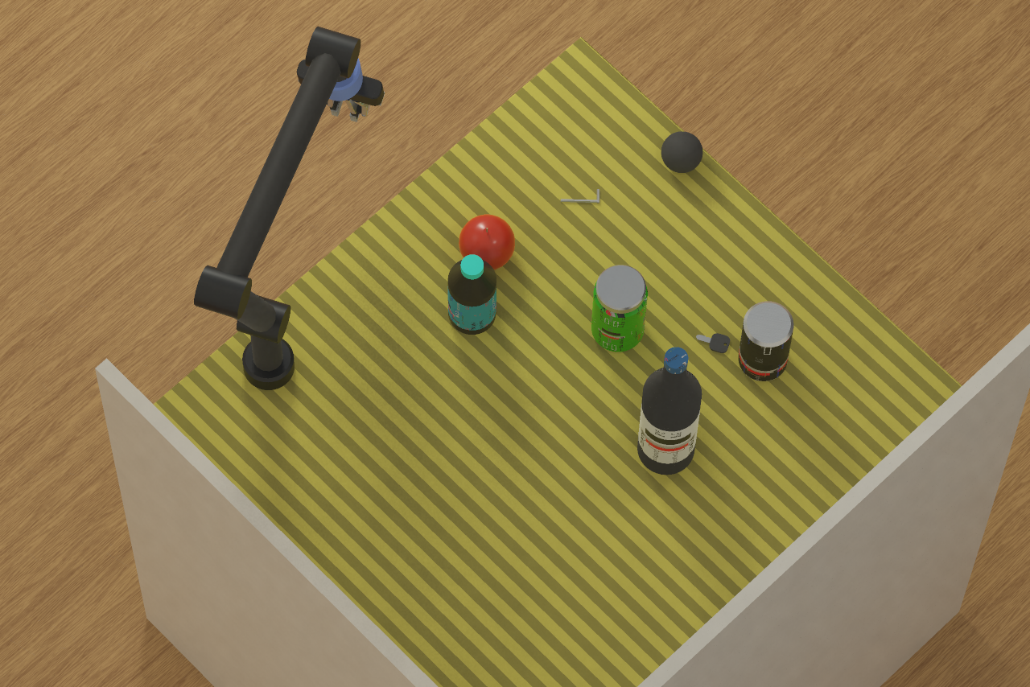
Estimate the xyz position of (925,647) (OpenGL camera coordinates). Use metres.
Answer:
(0.607, -0.450, -6.188)

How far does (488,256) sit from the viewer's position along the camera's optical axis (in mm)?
5579

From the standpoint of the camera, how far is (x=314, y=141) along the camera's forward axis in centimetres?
651.1

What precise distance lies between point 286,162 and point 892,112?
1.624 metres

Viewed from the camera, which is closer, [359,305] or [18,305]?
[359,305]

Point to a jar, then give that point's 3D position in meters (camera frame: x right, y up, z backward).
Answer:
[619, 308], at (0.136, 0.046, -5.462)

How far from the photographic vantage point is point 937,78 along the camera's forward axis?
6.567 metres

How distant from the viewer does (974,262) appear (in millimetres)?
6440

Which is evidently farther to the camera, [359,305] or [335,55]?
[359,305]

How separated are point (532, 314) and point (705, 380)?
249mm

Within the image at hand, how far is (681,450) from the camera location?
545.1 centimetres

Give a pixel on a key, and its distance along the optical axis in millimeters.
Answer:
(716,342), 5591 millimeters

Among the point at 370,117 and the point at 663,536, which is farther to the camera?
the point at 370,117

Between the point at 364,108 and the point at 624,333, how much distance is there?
1.491ft

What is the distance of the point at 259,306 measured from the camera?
526.3cm

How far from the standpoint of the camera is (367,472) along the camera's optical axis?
18.093 ft

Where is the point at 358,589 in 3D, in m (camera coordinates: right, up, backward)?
(-0.204, -0.320, -5.449)

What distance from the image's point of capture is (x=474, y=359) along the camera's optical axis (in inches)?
219.74

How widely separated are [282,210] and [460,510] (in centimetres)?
109.6
